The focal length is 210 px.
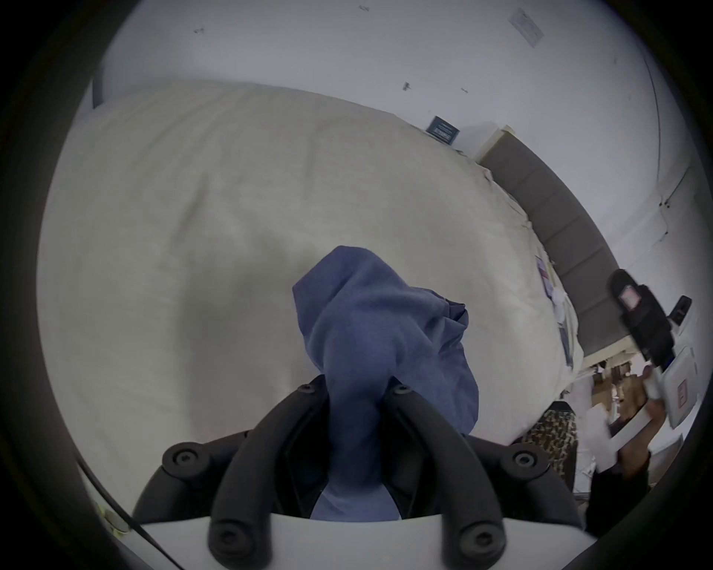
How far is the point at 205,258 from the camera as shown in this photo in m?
0.172

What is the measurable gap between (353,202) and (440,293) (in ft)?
0.600

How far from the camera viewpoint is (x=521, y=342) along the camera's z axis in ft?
1.102

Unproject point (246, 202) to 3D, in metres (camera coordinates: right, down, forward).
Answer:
(-0.134, -0.100, 0.218)

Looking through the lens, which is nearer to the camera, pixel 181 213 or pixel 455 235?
pixel 181 213

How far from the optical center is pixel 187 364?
0.421ft

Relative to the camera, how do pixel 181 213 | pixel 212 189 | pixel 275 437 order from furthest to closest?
pixel 212 189
pixel 181 213
pixel 275 437

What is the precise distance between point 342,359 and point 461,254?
34.5cm

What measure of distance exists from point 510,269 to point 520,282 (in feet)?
0.153

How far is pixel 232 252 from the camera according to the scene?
18.7 centimetres

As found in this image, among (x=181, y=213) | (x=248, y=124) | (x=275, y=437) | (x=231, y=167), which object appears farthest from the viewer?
(x=248, y=124)

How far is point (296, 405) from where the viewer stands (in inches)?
2.98

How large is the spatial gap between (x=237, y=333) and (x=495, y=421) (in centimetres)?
35.8

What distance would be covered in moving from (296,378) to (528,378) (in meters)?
0.436

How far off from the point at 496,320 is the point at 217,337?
408mm

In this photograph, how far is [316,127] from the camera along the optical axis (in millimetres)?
382

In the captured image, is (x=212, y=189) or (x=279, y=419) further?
(x=212, y=189)

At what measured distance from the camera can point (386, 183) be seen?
0.360m

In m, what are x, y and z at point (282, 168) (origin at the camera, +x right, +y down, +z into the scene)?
(-0.110, -0.174, 0.269)

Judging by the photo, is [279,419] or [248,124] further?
[248,124]

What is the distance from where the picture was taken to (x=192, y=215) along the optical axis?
0.181 meters

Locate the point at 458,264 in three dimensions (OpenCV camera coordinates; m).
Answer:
(0.178, -0.038, 0.341)

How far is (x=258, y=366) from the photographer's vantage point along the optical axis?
0.509ft
